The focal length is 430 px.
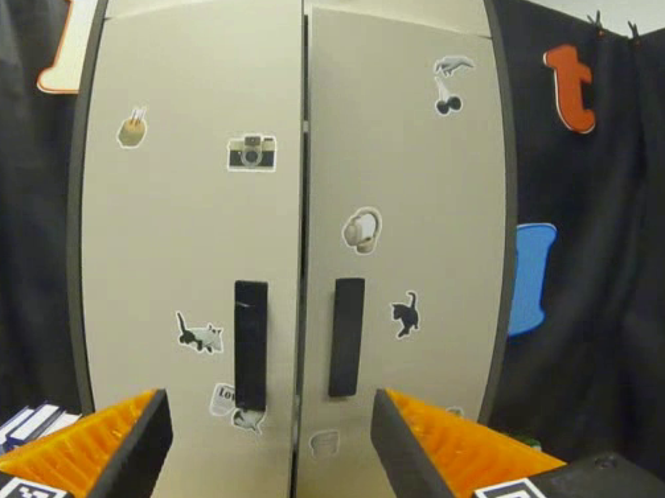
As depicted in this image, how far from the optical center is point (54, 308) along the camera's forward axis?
2.347 feet

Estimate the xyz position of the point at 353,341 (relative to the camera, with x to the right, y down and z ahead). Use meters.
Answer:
(0.024, 0.109, 0.429)

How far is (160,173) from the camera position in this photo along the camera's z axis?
399mm

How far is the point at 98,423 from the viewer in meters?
0.108

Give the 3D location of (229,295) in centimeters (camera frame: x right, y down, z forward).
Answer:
(-9.9, 5.2, 39.8)

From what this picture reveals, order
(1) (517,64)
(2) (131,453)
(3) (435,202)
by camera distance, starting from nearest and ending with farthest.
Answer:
(2) (131,453)
(3) (435,202)
(1) (517,64)

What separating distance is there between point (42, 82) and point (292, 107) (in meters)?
0.623

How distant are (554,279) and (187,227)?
0.849 m

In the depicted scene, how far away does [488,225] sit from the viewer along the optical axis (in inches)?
18.34

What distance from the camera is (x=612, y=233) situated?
2.943 ft

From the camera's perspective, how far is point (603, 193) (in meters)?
0.882

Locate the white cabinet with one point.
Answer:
[296,258]

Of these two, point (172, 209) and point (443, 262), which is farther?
point (443, 262)

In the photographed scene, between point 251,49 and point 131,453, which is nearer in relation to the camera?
point 131,453

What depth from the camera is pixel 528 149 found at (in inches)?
33.48

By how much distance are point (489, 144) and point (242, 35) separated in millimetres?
312

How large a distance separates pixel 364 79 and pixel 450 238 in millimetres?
221

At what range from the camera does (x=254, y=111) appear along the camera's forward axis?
38.5cm
